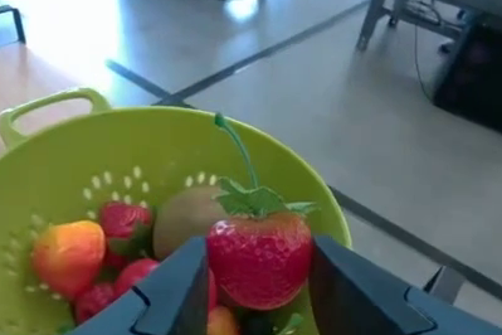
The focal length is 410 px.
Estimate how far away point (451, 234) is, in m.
1.68
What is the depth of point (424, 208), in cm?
176.9
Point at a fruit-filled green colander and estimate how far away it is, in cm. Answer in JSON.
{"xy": [127, 154], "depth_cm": 21.2}
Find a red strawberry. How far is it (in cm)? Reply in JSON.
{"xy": [97, 297], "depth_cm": 17.2}
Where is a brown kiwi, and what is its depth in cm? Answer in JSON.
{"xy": [186, 215], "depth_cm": 17.4}
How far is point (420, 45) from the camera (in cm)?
296.1
